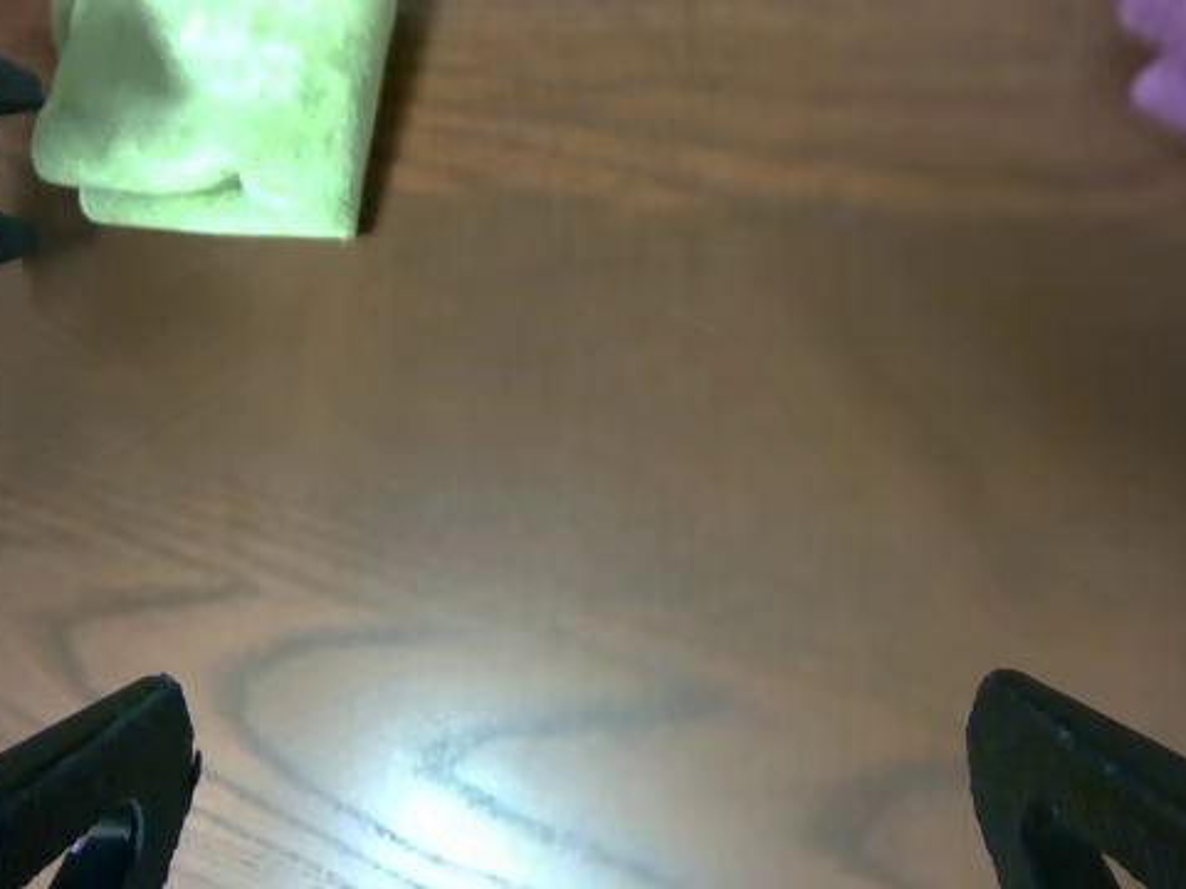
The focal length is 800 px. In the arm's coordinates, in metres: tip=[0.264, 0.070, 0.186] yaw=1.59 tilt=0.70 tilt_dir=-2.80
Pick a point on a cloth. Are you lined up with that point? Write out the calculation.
Cloth: pixel (206, 122)
Spot straight below the gripper: (718, 667)
Error right in the image ≈ -0.197 m
Error up in the image ≈ 0.217 m
Image right, in the arm's axes = (cos(yaw), sin(yaw)) = (cos(1.59), sin(1.59)) = (-0.019, 1.000)
Image up, in the arm's axes = (-sin(yaw), cos(yaw)) = (-1.000, -0.019)
Move = error right · image right + error up · image up = -0.197 · (-0.019, 1.000) + 0.217 · (-1.000, -0.019) = (-0.213, -0.201) m
New position = tip + move = (0.264, 0.070) + (-0.213, -0.201) = (0.051, -0.131) m
Distance to move = √((-0.213)² + (-0.201)²) = 0.293 m
Lined up (within 0.02 m)? 0.293 ≥ 0.02, so no
